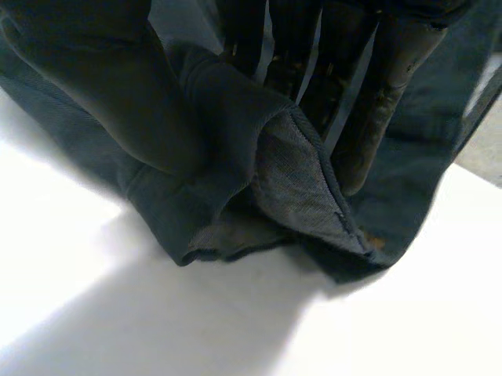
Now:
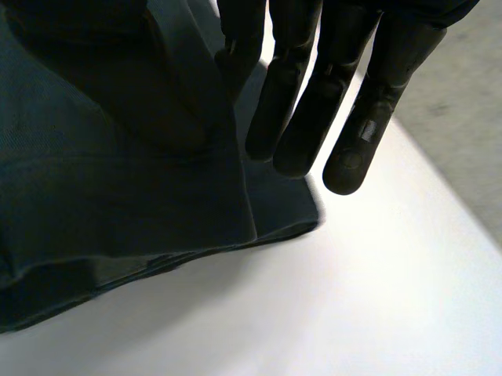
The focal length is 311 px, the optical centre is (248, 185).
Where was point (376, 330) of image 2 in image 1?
out of view
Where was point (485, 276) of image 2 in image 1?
out of view
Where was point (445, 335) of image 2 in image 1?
out of view
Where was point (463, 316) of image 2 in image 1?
out of view
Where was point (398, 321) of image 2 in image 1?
out of view
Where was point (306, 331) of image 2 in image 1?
out of view
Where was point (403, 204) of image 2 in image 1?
[447, 194]
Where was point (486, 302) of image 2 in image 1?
out of view
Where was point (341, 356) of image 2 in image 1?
out of view
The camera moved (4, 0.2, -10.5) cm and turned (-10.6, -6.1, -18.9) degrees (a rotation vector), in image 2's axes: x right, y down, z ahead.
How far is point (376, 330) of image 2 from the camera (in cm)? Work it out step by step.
Same point in image 1: out of view, so can't triangulate
Depth ≈ 27.7 cm
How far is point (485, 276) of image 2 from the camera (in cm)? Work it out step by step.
Same point in image 1: out of view, so can't triangulate
Depth ≈ 46.8 cm
